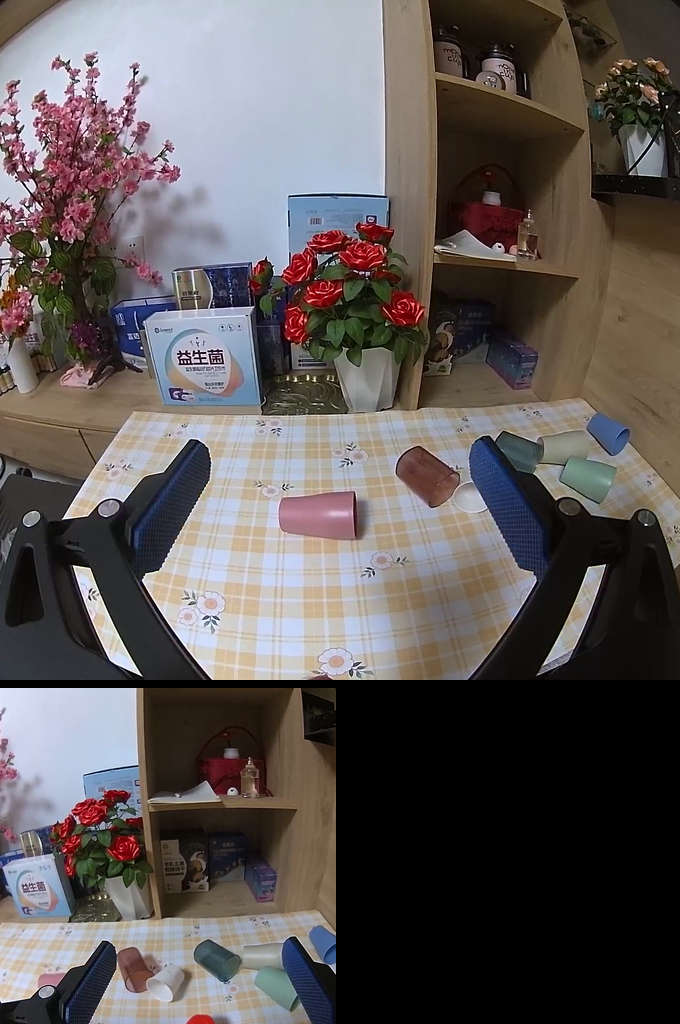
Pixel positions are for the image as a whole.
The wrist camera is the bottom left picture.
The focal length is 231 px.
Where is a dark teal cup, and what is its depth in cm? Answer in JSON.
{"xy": [216, 959], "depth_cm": 47.6}
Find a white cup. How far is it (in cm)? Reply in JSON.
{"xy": [166, 981], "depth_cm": 42.5}
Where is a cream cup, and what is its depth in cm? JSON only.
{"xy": [263, 955], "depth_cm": 48.5}
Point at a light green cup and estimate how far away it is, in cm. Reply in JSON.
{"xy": [275, 987], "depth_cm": 41.1}
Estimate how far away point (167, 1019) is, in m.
0.402
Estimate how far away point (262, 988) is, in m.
0.442
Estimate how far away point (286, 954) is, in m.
0.108
